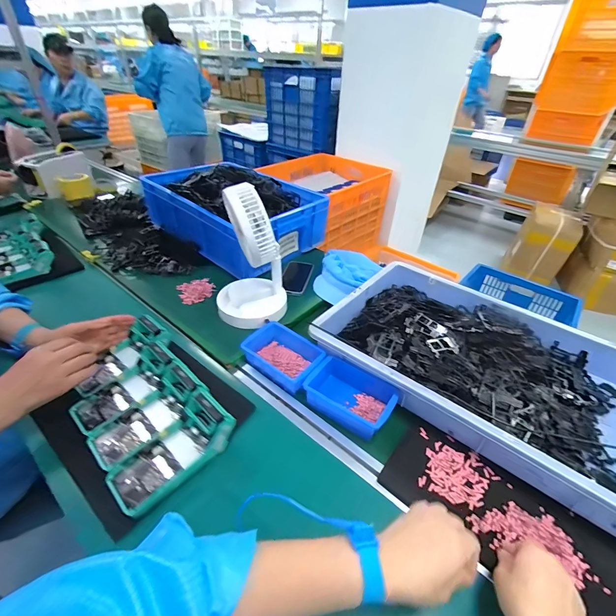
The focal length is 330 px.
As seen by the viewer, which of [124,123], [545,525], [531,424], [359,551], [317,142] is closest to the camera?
[359,551]

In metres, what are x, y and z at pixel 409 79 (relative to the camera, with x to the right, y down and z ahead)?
(0.466, -1.053, 1.500)

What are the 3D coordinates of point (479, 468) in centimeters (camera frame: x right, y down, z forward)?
(26.2, 24.4, 49.7)

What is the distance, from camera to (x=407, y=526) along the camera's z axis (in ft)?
1.131

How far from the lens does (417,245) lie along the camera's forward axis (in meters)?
2.117

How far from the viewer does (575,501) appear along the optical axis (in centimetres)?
43.8

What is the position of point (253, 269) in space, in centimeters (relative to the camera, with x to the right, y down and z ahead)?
(-14.1, -9.8, 83.7)

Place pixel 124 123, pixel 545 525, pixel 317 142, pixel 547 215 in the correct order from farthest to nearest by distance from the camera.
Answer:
pixel 124 123 > pixel 547 215 > pixel 317 142 > pixel 545 525

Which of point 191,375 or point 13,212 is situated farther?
point 13,212

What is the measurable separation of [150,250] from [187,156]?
168.7 centimetres

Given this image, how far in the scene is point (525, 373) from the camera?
1.875 ft

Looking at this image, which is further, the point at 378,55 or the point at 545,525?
the point at 378,55

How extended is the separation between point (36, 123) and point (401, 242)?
2008mm

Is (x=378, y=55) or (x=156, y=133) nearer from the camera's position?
(x=378, y=55)

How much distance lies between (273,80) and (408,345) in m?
1.502

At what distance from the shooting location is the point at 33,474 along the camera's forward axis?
1.846 feet

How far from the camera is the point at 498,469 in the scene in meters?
0.504

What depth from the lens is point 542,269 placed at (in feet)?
6.678

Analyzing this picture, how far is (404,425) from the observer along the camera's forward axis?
55.0 centimetres

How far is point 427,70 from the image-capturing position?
1.480 metres

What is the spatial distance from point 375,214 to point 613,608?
4.612 ft

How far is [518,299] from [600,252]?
2.416 ft

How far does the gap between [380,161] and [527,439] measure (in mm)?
1591
